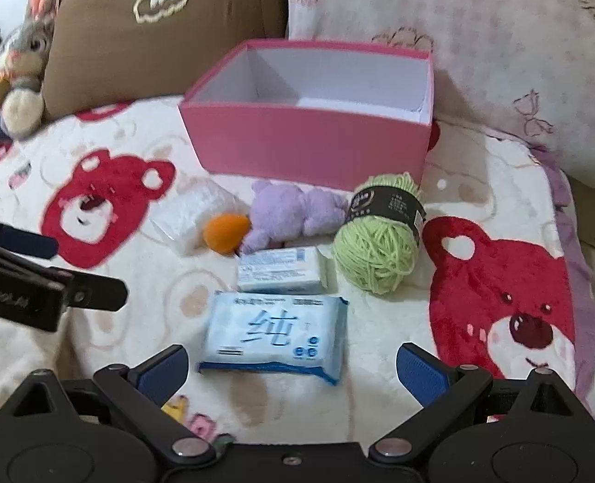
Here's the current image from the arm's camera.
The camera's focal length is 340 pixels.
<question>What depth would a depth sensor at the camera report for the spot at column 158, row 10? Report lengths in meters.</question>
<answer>~0.407 m</answer>
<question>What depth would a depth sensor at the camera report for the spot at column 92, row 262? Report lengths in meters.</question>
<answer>~0.337 m</answer>
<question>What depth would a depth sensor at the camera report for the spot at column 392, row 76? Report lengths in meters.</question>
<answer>~0.444 m</answer>
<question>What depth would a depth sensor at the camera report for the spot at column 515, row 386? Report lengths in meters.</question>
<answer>~0.075 m</answer>
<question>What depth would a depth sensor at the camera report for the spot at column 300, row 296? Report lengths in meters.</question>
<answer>~0.286 m</answer>
